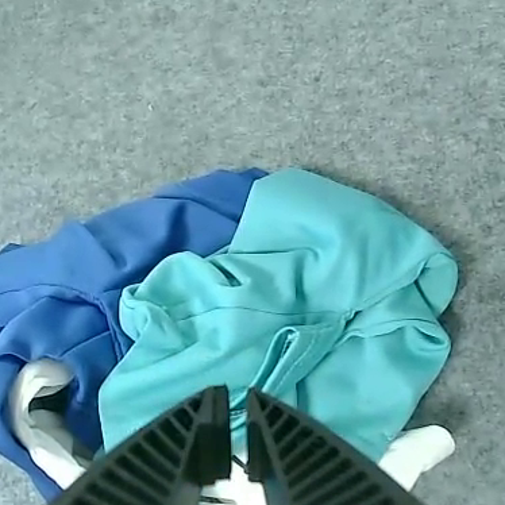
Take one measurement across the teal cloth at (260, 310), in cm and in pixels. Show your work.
True size ≈ 15.7 cm
Endpoints: (120, 305), (437, 318)
Apparent size = √((437 - 120)² + (318 - 305)²) = 317 px
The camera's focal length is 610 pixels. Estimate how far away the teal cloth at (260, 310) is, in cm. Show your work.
Depth = focal length × true size / apparent size = 610 × 15.7 / 317 = 30.2 cm
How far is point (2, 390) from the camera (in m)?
0.262
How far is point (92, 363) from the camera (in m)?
0.287
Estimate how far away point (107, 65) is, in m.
0.454
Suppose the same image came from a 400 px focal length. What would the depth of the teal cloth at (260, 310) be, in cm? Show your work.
Depth = focal length × true size / apparent size = 400 × 15.7 / 317 = 19.8 cm
